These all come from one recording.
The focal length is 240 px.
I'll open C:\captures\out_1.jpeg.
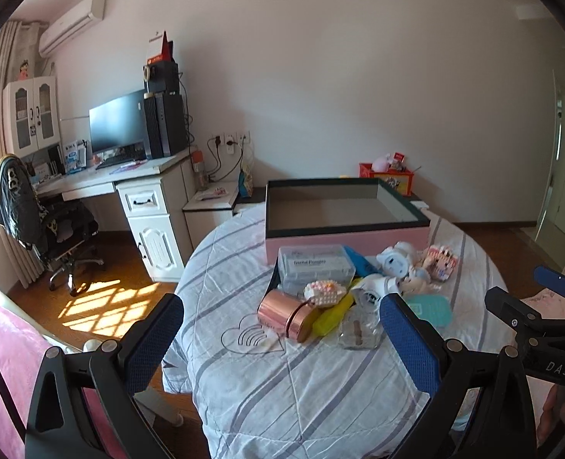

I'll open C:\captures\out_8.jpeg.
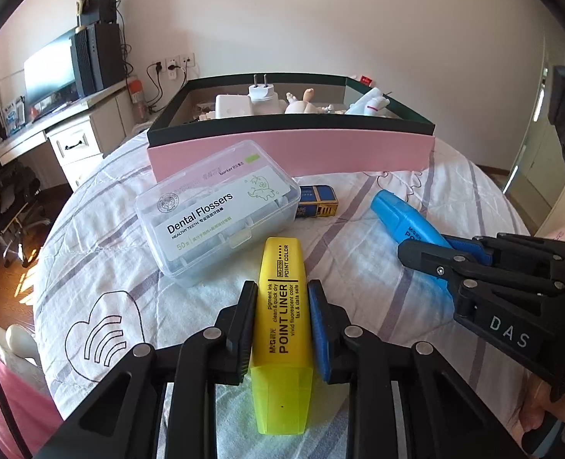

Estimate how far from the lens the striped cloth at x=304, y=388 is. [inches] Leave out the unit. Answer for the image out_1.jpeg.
7.3

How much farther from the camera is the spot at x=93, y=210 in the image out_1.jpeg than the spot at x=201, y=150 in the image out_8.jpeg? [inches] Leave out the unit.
60.7

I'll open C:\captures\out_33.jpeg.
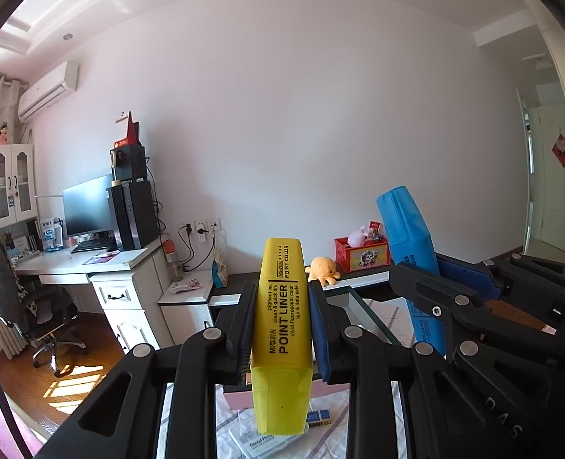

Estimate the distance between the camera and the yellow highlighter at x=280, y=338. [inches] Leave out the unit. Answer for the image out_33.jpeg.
3.5

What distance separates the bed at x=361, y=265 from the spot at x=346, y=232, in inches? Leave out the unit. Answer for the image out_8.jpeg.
1.2

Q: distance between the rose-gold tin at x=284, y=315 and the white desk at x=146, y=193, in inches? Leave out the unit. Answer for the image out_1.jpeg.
43.4

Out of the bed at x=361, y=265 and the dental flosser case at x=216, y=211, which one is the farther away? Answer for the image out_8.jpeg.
bed

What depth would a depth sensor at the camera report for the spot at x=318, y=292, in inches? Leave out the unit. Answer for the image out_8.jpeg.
4.2

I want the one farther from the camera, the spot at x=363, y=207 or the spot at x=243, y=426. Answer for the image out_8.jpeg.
spot at x=363, y=207

